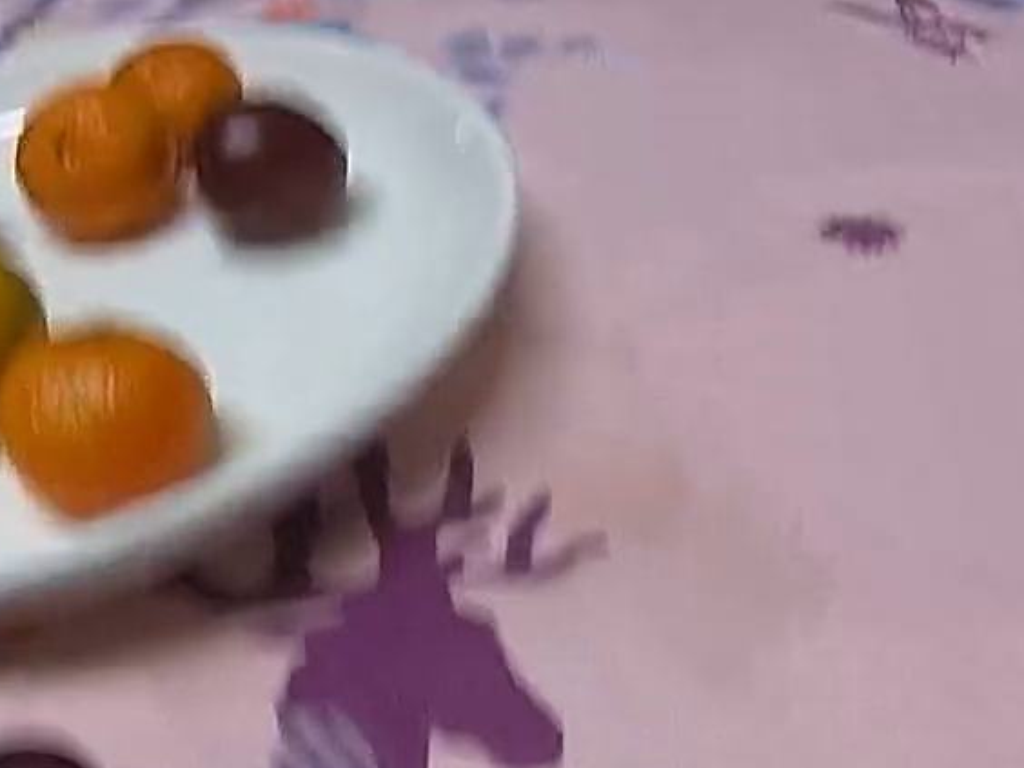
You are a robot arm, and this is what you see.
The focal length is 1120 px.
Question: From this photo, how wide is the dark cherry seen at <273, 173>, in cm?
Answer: 3.7 centimetres

